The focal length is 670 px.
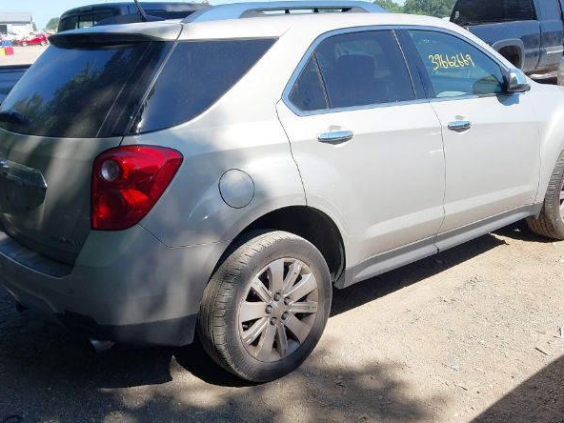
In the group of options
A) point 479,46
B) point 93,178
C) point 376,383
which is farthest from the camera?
point 479,46

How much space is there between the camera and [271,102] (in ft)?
10.8

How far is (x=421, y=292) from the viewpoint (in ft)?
14.8

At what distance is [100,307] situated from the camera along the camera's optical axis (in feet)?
9.39

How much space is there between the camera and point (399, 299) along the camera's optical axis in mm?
4415

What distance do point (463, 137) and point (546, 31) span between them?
9.58 m

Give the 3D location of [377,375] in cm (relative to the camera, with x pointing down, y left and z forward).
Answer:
(85, -49, 351)

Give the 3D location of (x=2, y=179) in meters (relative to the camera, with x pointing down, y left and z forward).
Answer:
(-0.17, 1.46, 3.40)

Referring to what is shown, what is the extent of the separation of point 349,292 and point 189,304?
181 cm

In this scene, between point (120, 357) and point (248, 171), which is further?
point (120, 357)

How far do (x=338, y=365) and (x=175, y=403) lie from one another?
2.98ft

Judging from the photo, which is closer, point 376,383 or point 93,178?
point 93,178

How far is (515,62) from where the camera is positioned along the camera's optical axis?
39.3 feet

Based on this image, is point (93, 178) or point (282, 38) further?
point (282, 38)

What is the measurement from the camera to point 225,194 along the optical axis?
300cm

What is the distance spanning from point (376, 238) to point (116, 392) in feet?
5.34

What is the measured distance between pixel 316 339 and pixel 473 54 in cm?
229

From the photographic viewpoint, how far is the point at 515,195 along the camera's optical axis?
473 cm

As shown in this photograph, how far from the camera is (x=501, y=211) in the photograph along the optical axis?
4676 millimetres

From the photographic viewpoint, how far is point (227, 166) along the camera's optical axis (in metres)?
3.03

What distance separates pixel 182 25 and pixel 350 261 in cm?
154

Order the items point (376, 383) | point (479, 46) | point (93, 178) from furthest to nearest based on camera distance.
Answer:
1. point (479, 46)
2. point (376, 383)
3. point (93, 178)

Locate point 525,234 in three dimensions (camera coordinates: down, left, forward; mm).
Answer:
(190, -1991, 5615)
